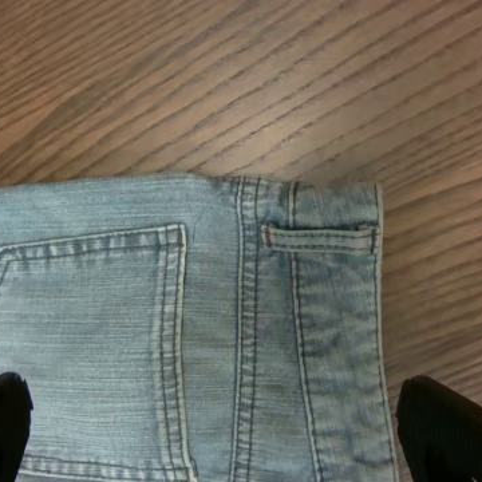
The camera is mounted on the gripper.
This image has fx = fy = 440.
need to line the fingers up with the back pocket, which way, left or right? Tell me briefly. Left, judging by the image.
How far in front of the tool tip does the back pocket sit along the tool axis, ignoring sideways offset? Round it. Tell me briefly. 13 centimetres in the pointing direction.
